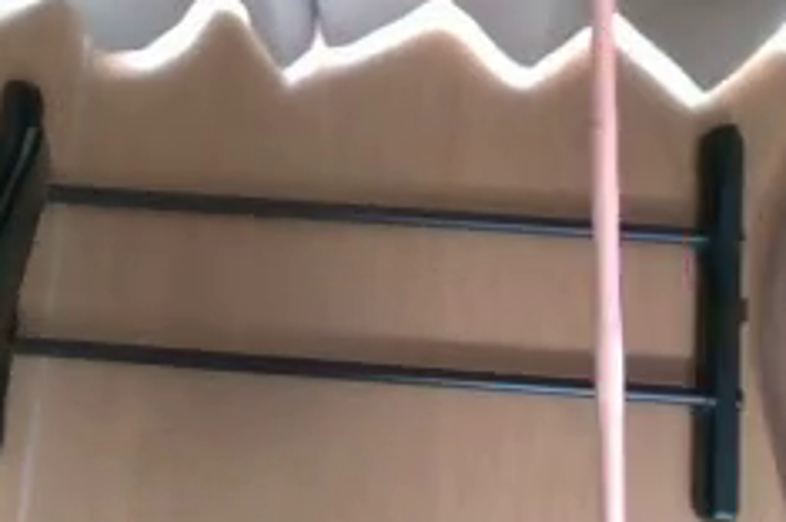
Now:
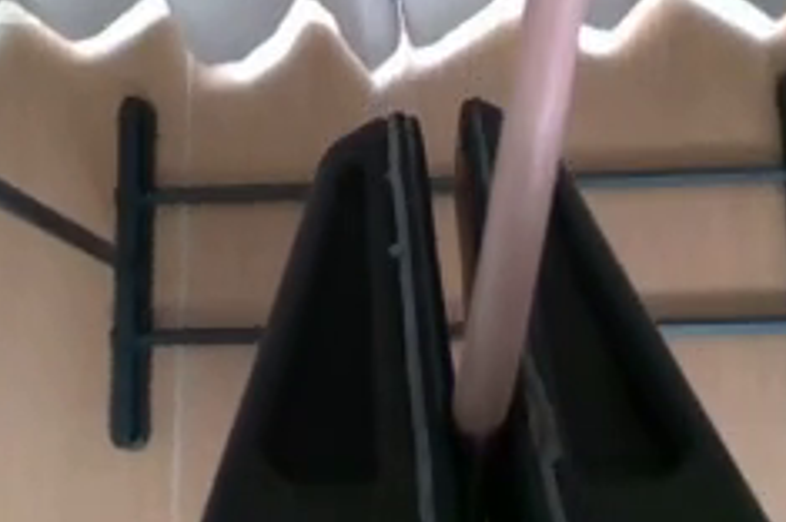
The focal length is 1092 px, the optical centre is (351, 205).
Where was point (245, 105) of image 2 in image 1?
[142, 97]
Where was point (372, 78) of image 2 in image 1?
[284, 75]
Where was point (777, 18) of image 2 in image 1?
[711, 80]
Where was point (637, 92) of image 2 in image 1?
[554, 135]
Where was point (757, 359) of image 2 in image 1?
[648, 428]
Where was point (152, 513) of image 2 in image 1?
out of view
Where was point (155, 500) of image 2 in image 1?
out of view
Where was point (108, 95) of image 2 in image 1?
out of view
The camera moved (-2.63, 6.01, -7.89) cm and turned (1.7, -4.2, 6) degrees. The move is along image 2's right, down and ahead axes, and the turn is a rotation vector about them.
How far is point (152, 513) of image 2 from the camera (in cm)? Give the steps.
Match in image 1: out of view, so can't triangulate
Depth: about 118.5 cm
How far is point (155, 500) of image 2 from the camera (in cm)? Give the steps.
Match in image 1: out of view, so can't triangulate
Depth: about 118.7 cm
